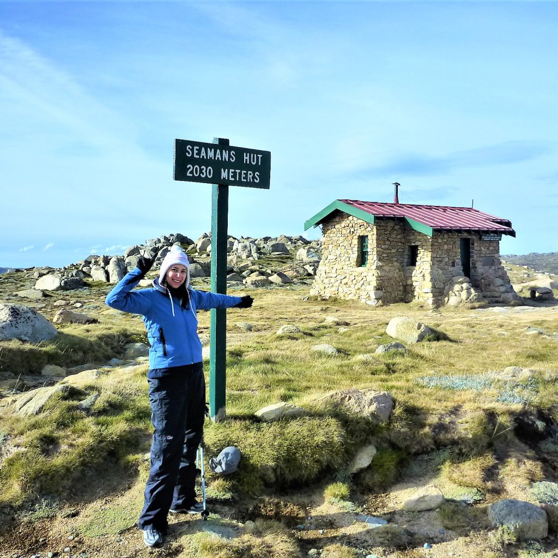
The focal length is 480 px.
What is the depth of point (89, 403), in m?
6.605
